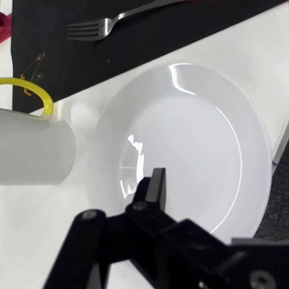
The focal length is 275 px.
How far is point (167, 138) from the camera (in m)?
0.264
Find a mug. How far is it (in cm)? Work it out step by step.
Position in the image: (23, 146)
Opposite edges: (9, 77), (11, 185)
Size in the image = √((11 - 9)² + (185 - 77)²) = 108 px
Real size ≈ 11.6 cm
Depth = focal length × real size / size in the image = 275 × 11.6 / 108 = 29.5 cm
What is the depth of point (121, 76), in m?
0.302
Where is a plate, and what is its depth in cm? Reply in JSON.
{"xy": [189, 132], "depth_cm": 25.2}
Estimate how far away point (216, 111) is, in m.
0.241
